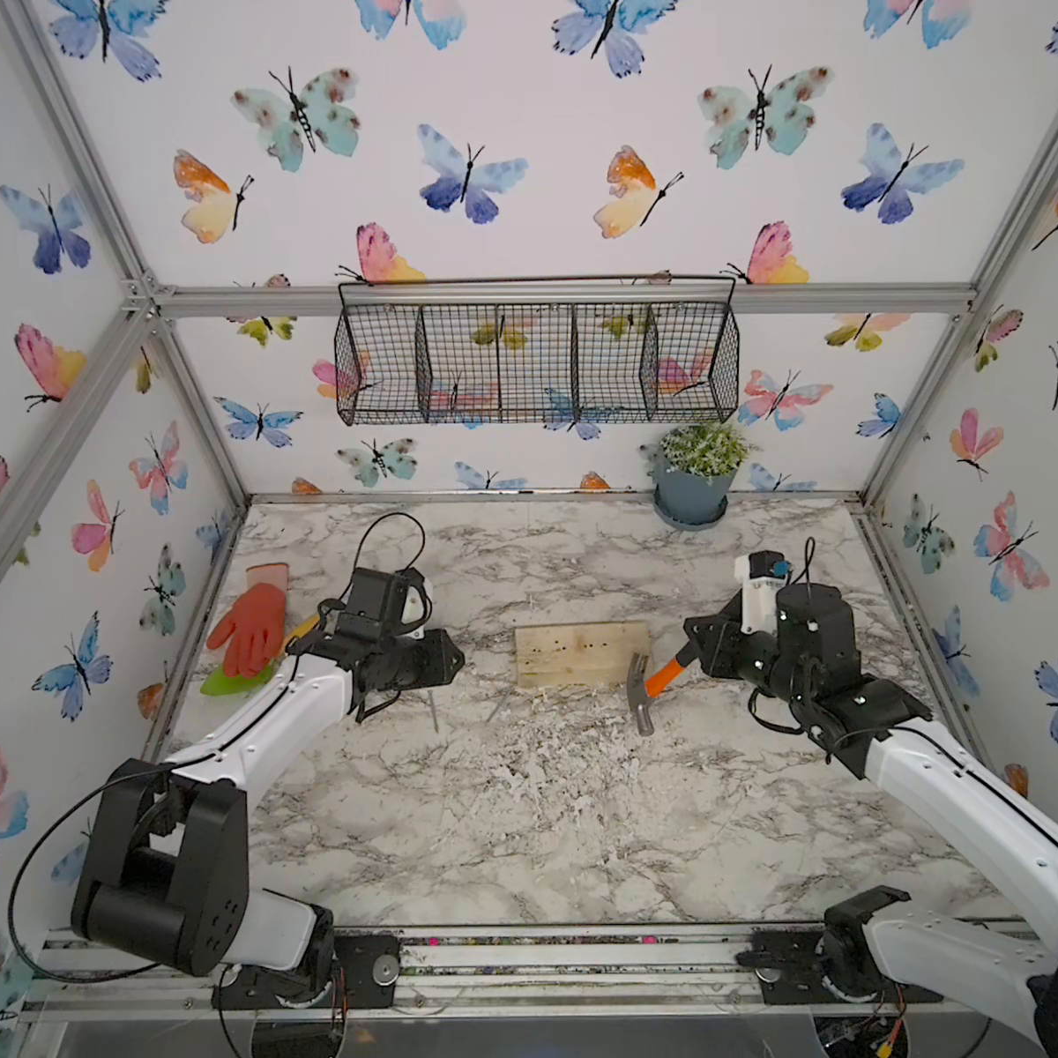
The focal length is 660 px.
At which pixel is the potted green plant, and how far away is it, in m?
(700, 462), 1.091 m
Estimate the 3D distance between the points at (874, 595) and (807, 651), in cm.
56.6
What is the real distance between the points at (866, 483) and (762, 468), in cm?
19.8
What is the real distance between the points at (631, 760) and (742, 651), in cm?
28.3
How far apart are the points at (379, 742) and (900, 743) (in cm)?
65.1
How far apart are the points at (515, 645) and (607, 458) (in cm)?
42.6
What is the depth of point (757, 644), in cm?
70.6
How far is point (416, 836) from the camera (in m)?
0.85
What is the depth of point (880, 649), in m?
1.03
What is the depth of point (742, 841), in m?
0.85
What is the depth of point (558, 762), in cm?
91.5
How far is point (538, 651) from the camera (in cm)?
98.4
